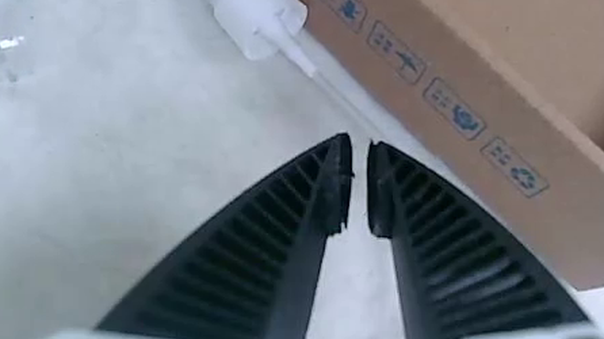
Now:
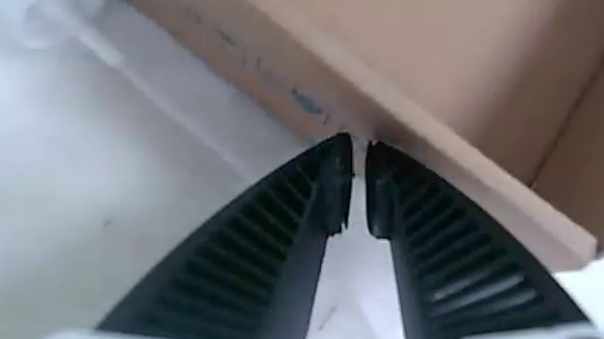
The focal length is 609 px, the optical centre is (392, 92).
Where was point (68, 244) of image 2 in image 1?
hidden
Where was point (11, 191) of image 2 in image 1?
[214, 167]
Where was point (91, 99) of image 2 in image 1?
[278, 105]
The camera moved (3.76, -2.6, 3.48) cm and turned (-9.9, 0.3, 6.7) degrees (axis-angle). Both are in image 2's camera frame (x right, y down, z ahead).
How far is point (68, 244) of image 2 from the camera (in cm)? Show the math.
In image 1: hidden, so can't triangulate
Depth ≈ 14.2 cm
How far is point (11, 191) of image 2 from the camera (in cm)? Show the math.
In image 1: (214, 167)
Lens distortion: small
With the camera's turn undone = (214, 167) rotated by (9.9, -0.3, -6.7) degrees = (216, 82)
Shift in x = 216 - 11 = 205 px
Pixels from centre = 216 - 392 = -176 px
Depth = (focal length · move right - pixels from centre · move ahead) / shift = (609 · 3.76 - (-176) · 3.48) / 205 = (2289.84 - (-612.48)) / 205 = 2902.32 / 205 = 14.2 cm
